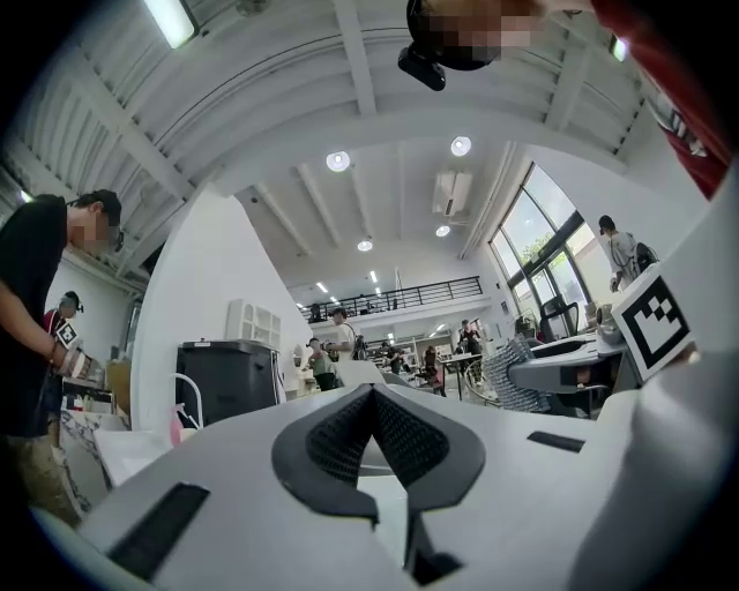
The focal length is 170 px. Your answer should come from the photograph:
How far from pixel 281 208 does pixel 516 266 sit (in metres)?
7.980

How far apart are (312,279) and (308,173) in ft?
13.538

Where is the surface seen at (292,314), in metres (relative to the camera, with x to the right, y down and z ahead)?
(-1.748, 0.379, 3.903)

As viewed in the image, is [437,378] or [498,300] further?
[498,300]

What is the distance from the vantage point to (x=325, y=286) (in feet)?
25.329

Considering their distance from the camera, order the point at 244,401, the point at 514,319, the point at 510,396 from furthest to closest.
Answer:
1. the point at 514,319
2. the point at 244,401
3. the point at 510,396

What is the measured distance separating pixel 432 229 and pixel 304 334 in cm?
612.6

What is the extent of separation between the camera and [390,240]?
285.34 inches

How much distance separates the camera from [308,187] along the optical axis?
478.7 cm

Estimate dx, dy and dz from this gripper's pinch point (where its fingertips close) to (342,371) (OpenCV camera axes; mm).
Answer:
(-138, 326, 756)

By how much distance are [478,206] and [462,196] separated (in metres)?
0.770

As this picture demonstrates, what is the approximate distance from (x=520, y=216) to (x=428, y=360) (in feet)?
16.388

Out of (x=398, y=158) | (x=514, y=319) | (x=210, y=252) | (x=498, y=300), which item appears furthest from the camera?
(x=498, y=300)

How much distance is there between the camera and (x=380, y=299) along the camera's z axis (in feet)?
22.942

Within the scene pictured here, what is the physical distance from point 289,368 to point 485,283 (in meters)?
6.929

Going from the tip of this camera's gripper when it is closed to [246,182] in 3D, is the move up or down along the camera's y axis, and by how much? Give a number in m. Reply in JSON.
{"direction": "up", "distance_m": 1.053}

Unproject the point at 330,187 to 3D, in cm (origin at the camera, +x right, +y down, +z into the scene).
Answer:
(-118.6, -360.3, 505.6)

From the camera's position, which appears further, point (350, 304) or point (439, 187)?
point (350, 304)

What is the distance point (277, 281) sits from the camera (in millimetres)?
3565

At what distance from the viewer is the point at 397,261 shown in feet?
22.988

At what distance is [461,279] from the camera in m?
6.335

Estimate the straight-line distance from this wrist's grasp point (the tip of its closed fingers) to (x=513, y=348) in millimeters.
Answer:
165

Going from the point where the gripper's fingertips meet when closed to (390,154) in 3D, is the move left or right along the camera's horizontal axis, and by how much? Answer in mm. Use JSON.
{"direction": "right", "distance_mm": 645}

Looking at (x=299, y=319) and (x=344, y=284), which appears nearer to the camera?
(x=299, y=319)

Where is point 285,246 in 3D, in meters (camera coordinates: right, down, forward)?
(-3.437, -2.196, 6.821)

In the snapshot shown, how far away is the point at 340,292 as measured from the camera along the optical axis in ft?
26.203

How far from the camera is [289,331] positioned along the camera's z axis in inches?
140.06
